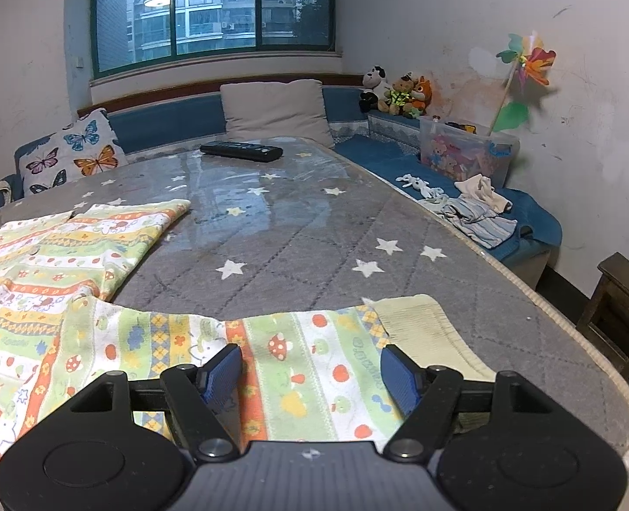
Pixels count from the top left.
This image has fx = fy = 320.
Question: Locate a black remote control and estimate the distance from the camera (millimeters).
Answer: (241,150), 489 mm

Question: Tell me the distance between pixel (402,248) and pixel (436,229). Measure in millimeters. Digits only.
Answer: 56

